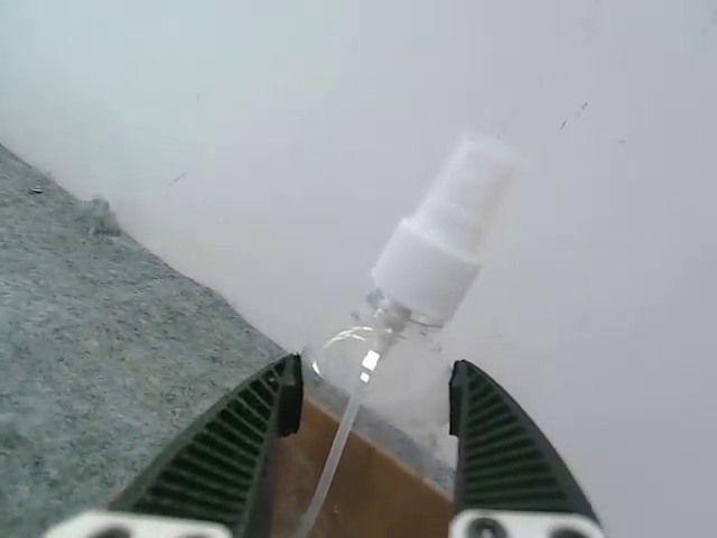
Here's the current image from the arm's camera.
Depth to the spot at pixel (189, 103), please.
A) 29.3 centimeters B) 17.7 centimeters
A) 29.3 centimeters
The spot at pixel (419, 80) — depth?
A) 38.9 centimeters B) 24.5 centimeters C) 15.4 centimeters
B) 24.5 centimeters
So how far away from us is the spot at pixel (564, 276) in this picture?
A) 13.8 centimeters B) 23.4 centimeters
B) 23.4 centimeters
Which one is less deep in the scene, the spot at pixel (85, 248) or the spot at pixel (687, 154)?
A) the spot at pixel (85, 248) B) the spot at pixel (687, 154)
B) the spot at pixel (687, 154)
